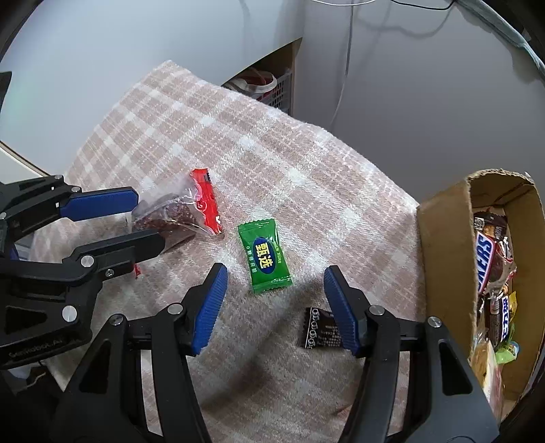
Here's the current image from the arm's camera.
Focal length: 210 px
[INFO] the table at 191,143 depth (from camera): 15.9cm
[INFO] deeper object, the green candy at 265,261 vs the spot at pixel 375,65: The spot at pixel 375,65
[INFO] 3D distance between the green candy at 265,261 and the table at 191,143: 11.3cm
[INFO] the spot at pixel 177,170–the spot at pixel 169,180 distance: 1.0cm
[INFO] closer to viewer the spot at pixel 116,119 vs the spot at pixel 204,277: The spot at pixel 204,277
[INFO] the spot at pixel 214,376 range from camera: 11.0cm
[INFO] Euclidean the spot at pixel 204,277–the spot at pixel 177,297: 2.6cm
